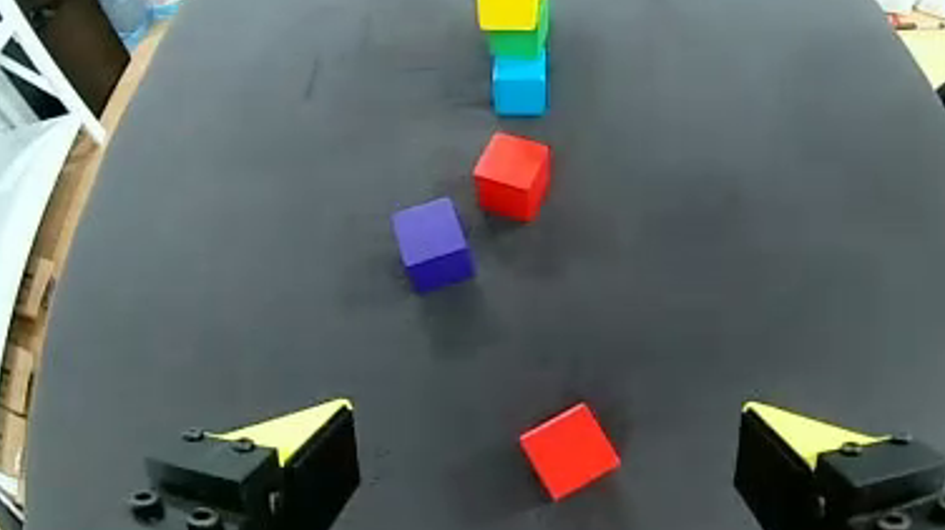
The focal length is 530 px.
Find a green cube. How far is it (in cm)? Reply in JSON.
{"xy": [511, 43], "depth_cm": 29.2}
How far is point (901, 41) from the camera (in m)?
0.39
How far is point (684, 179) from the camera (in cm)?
29.8
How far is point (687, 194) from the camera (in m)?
0.29
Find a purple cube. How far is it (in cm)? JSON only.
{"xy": [428, 229], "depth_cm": 24.5}
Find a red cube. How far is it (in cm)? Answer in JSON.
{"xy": [511, 169], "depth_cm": 26.4}
